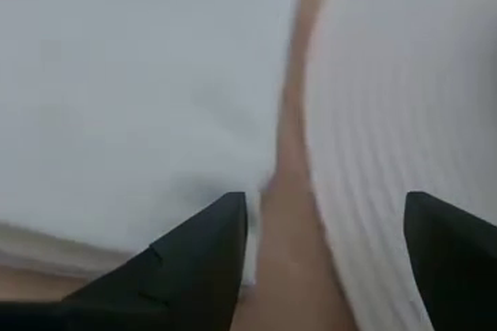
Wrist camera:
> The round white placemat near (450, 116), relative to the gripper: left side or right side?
right
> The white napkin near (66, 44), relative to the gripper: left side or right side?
left
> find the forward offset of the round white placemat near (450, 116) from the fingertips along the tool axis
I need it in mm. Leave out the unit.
48
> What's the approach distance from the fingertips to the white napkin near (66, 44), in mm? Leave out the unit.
38
